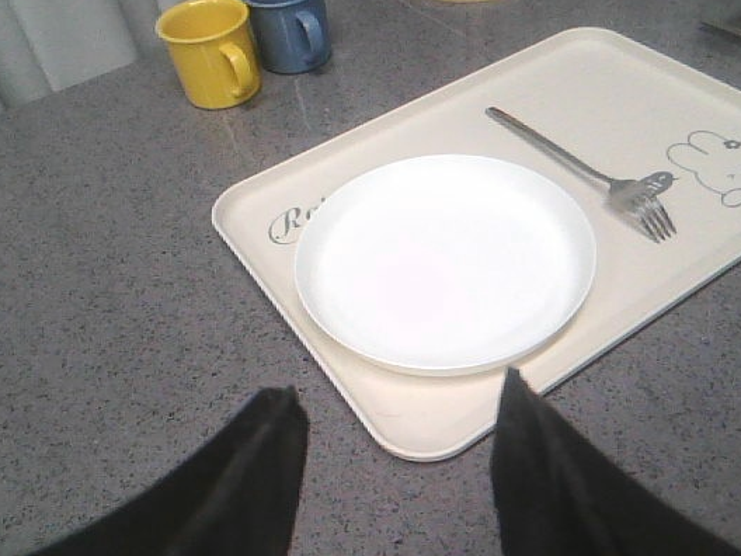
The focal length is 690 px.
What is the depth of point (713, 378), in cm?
36.5
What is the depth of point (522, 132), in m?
0.523
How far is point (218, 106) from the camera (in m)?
0.592
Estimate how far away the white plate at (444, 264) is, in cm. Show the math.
Real span ~ 18.1 cm
Edges: (295, 264), (594, 264)
Span in pixels = 594 - 295 = 299 px
Distance from the camera = focal length * real span / span in pixels = 690 * 18.1 / 299 = 41.8 cm
